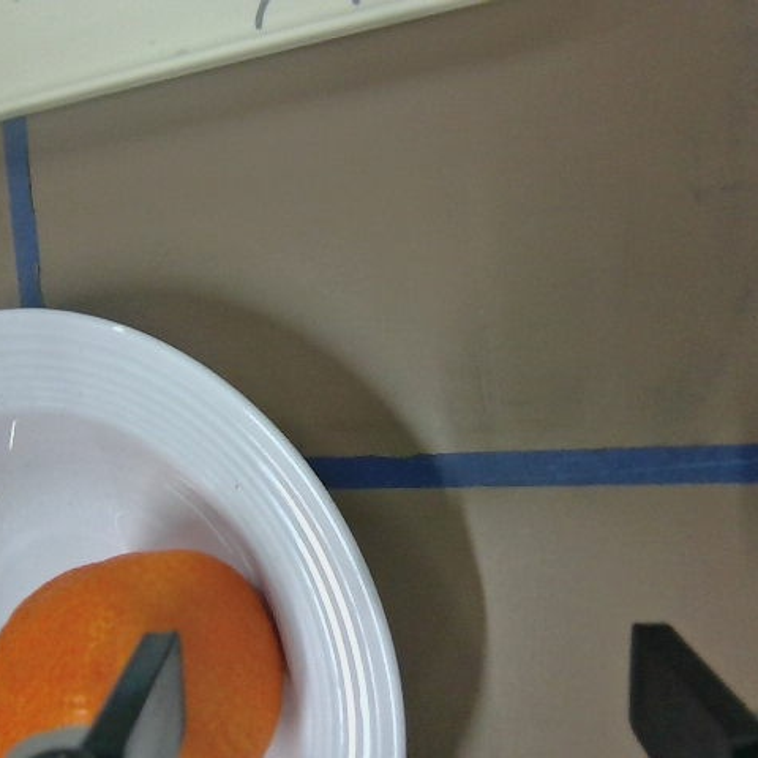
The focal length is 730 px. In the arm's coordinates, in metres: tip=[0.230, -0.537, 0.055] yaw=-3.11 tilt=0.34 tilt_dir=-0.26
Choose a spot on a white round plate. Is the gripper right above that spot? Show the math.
White round plate: pixel (22, 446)
Where the gripper would land: (449, 575)
Offset right in the picture ≈ -0.131 m
Offset up in the picture ≈ 0.038 m
Picture right, in the arm's axes = (cos(yaw), sin(yaw)) = (cos(-3.11), sin(-3.11)) = (-1.000, -0.032)
Picture up, in the arm's axes = (-sin(yaw), cos(yaw)) = (0.032, -1.000)
Move = offset right * picture right + offset up * picture up = -0.131 * (-1.000, -0.032) + 0.038 * (0.032, -1.000) = (0.132, -0.034) m
Target = tip + move = (0.230, -0.537) + (0.132, -0.034) = (0.362, -0.571) m
Length of the move = sqrt(0.132^2 + (-0.034)^2) = 0.136 m
Lined up (within 0.02 m)? 0.136 >= 0.02, so no
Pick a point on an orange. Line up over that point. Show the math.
Orange: pixel (62, 651)
Where the gripper would land: (449, 575)
Offset right in the picture ≈ -0.079 m
Offset up in the picture ≈ -0.006 m
Picture right, in the arm's axes = (cos(yaw), sin(yaw)) = (cos(-3.11), sin(-3.11)) = (-1.000, -0.032)
Picture up, in the arm's axes = (-sin(yaw), cos(yaw)) = (0.032, -1.000)
Move = offset right * picture right + offset up * picture up = -0.079 * (-1.000, -0.032) + (-0.006) * (0.032, -1.000) = (0.079, 0.009) m
Target = tip + move = (0.230, -0.537) + (0.079, 0.009) = (0.309, -0.528) m
Length of the move = sqrt(0.079^2 + 0.009^2) = 0.080 m
Already lined up (within 0.02 m)? 0.080 >= 0.02, so no
